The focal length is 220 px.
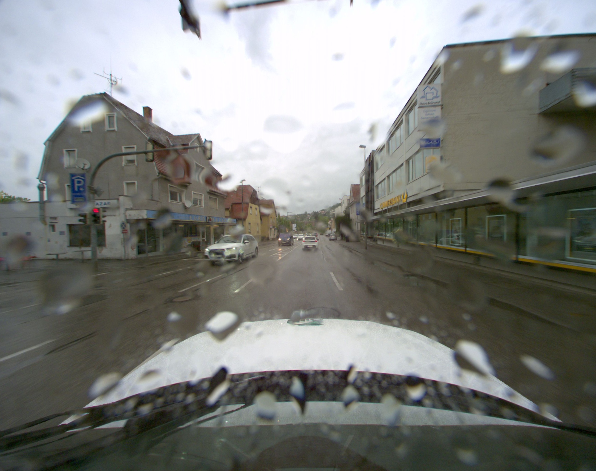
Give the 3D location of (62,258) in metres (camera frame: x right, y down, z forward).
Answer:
(-16.82, 1.71, 15.65)

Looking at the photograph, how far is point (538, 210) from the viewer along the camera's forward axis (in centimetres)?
675

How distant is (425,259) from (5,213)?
28.7 metres

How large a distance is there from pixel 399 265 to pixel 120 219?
17487mm

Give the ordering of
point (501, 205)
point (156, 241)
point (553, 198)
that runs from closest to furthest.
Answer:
point (553, 198) < point (501, 205) < point (156, 241)

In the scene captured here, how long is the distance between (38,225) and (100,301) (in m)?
17.1

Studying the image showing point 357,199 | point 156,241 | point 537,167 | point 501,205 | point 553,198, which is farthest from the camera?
point 357,199

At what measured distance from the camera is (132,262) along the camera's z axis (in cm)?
1522

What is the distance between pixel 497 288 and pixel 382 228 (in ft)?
70.0

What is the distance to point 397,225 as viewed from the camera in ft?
70.7

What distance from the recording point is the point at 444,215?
1187cm

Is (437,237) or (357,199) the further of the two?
(357,199)

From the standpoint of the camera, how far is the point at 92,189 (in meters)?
11.0

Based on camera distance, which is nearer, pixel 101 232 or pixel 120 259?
pixel 120 259

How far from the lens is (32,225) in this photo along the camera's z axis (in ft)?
51.9

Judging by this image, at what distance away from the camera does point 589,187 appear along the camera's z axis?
16.6 feet

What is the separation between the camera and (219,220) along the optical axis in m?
25.2

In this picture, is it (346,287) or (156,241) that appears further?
(156,241)

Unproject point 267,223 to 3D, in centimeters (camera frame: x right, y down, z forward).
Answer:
(-853, -251, 5504)

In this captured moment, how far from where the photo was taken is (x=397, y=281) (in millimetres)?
7387

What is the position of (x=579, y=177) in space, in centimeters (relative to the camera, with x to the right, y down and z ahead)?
(585, -118, 471)

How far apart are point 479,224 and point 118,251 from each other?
21435mm

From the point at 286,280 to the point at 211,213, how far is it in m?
21.7
